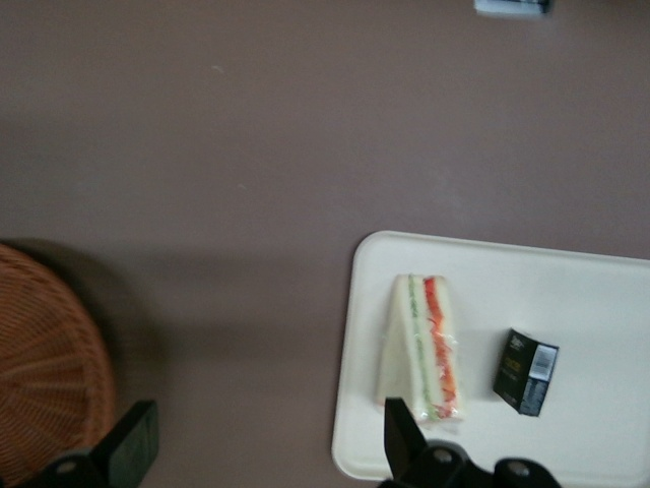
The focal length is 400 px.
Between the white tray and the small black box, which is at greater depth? the white tray
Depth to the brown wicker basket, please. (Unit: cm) 38.7 cm
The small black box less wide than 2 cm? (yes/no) no
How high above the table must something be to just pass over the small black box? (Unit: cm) 5.9 cm
